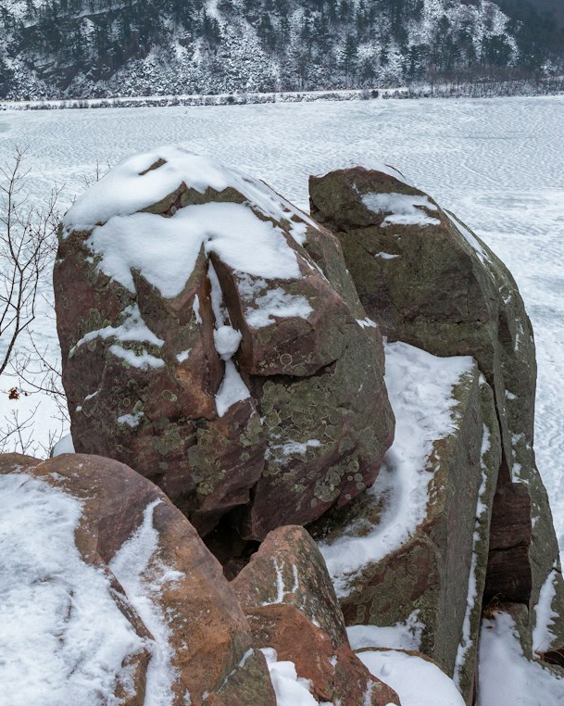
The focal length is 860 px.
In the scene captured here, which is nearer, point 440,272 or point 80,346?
point 80,346

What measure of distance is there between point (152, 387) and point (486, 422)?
3702 millimetres

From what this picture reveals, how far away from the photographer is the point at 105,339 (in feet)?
19.6

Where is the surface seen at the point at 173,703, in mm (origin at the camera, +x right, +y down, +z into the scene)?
(-381, 1231, 3138)

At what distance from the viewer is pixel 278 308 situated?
20.3 ft

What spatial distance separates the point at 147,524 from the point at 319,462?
2666 millimetres

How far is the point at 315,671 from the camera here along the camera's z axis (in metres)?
3.98

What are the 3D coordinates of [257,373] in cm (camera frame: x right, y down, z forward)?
(-17, 15, 623)

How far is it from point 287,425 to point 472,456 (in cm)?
222

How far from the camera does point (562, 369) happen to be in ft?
73.0

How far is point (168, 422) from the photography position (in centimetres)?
594

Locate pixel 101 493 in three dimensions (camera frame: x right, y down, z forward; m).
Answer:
(-0.80, 0.62, 3.89)

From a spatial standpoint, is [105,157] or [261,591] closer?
[261,591]

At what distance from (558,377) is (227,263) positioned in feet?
57.0

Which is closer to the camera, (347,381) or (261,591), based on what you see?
(261,591)

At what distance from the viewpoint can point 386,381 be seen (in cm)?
796

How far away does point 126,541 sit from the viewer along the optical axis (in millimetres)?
3778

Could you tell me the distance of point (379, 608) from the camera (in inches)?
250

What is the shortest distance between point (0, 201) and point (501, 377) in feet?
92.9

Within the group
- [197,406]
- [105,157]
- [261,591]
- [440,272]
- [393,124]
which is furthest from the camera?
[393,124]

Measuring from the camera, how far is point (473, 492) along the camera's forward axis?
304 inches

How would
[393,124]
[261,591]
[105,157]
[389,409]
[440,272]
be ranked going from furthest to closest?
[393,124], [105,157], [440,272], [389,409], [261,591]

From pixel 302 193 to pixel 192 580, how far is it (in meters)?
32.2
